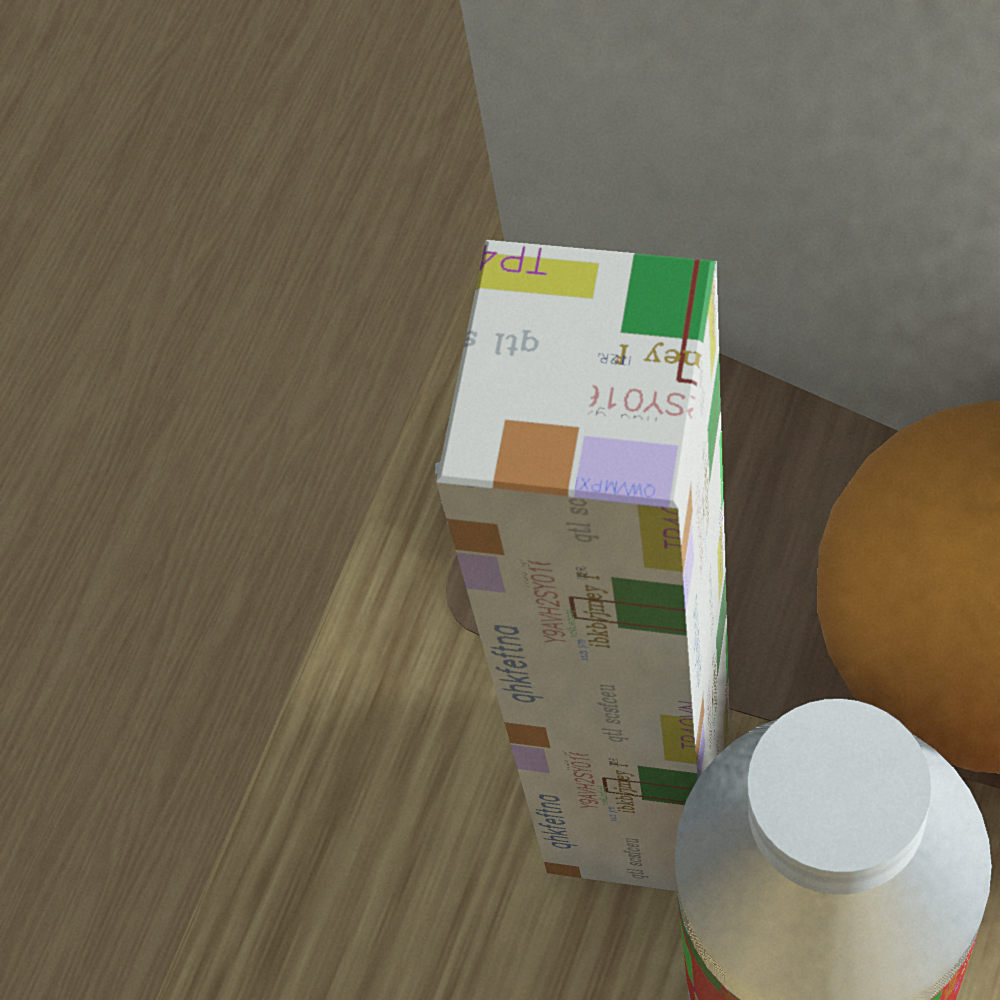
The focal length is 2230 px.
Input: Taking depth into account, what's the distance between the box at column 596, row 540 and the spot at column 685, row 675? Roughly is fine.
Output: 5 centimeters.
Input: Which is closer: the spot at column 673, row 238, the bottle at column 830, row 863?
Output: The bottle at column 830, row 863.
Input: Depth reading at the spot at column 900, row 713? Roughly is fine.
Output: 47 centimeters.
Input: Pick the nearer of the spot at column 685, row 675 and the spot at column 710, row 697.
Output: The spot at column 685, row 675.
